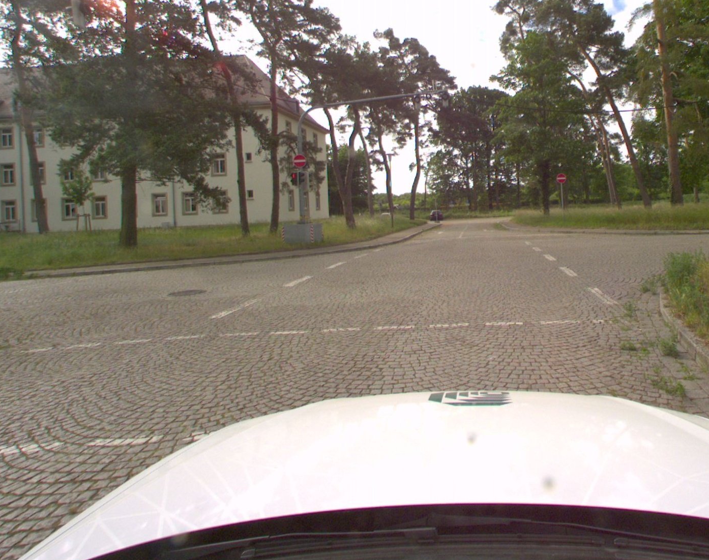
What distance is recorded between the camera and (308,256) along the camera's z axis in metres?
20.5

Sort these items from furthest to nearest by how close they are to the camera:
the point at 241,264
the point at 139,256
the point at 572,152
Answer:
the point at 572,152, the point at 139,256, the point at 241,264

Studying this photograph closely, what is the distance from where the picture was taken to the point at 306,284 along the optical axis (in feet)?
37.1

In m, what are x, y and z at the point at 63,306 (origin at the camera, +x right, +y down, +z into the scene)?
(-5.66, 0.41, 11.71)

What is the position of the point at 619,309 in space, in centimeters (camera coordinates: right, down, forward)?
(370, 45, 643)

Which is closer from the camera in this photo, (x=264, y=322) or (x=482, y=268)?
(x=264, y=322)

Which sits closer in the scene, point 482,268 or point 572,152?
point 482,268

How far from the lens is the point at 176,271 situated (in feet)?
56.8

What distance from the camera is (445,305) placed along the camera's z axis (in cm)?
761

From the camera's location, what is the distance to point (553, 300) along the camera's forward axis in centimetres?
740

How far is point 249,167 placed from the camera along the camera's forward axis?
48.5 m

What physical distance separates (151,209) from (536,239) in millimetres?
41241

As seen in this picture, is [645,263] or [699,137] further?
[699,137]

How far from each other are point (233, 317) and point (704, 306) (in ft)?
21.8

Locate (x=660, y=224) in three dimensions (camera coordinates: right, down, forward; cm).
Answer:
(1510, -247, 2173)

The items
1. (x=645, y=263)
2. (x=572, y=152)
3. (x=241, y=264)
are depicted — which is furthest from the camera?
(x=572, y=152)

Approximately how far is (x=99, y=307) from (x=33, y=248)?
16.3 metres

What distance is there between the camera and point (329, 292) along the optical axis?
10102mm

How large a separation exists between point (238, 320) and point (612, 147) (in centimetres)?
5975

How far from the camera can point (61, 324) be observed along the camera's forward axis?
9.62 m

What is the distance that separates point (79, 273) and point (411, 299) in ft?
44.9

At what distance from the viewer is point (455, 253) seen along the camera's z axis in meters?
15.9

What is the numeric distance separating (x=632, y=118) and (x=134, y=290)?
24.1m
